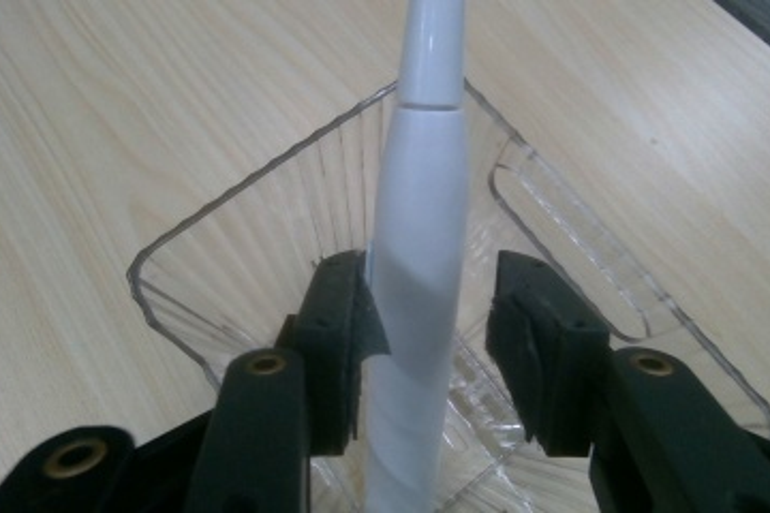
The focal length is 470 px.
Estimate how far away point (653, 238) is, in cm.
23.1
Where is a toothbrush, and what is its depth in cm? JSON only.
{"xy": [413, 272], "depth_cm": 8.9}
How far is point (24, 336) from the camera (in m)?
0.20
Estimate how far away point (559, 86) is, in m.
0.26
